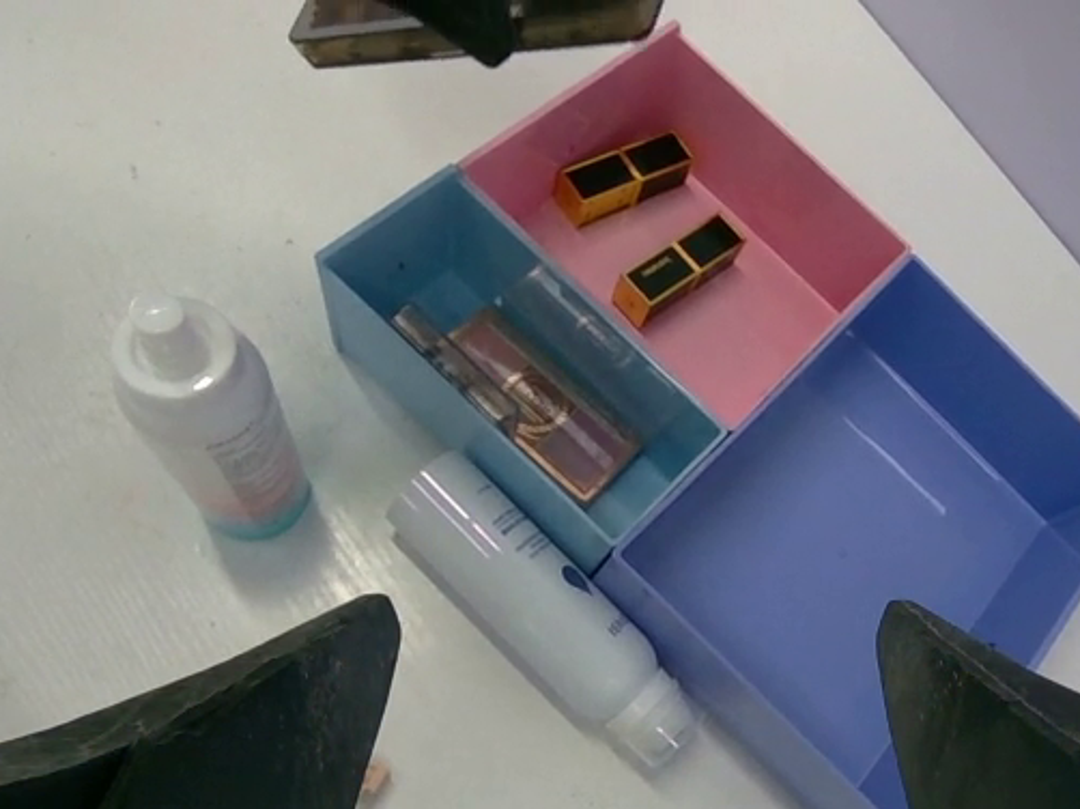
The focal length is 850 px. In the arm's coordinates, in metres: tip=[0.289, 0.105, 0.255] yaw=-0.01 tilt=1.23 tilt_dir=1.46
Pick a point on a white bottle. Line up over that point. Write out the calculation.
White bottle: pixel (196, 388)
Going straight down, the gripper lands at: (502, 732)
Offset right in the picture ~ -0.108 m
Offset up in the picture ~ 0.083 m
Picture right, in the arm's axes = (cos(yaw), sin(yaw)) = (cos(-0.01), sin(-0.01)) = (1.000, -0.010)
Picture up, in the arm's axes = (-sin(yaw), cos(yaw)) = (0.010, 1.000)
Move = offset right * picture right + offset up * picture up = -0.108 * (1.000, -0.010) + 0.083 * (0.010, 1.000) = (-0.107, 0.084) m
Target = tip + move = (0.289, 0.105) + (-0.107, 0.084) = (0.182, 0.189) m
Length of the move = sqrt((-0.107)**2 + 0.084**2) = 0.136 m
Lined up to begin with (within 0.02 m)? 0.136 >= 0.02, so no
